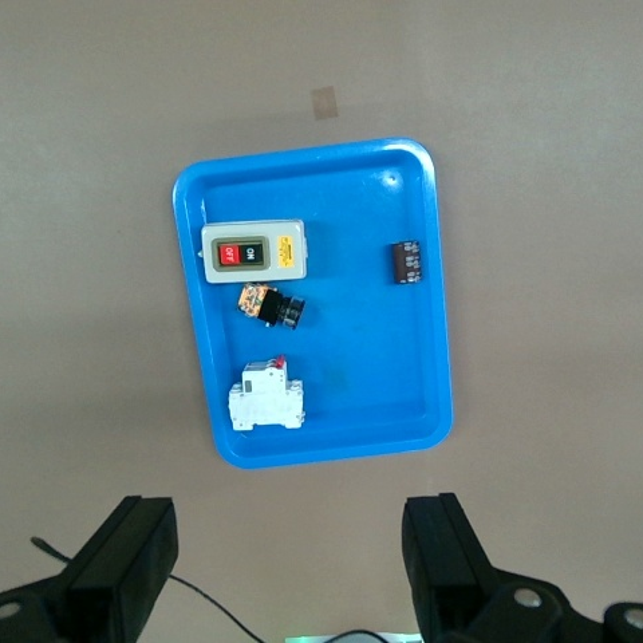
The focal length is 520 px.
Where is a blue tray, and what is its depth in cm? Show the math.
Pixel: (367, 351)
Edge pixels: (299, 150), (334, 459)
Span in the image = sqrt((334 - 299)^2 + (459 - 150)^2) = 311 px
Physical span: about 33.0 cm
Depth = focal length * physical span / span in the image = 520 * 33.0 / 311 = 55.2 cm
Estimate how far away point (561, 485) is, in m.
0.62
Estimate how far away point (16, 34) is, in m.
0.51
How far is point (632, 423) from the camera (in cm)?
60.5
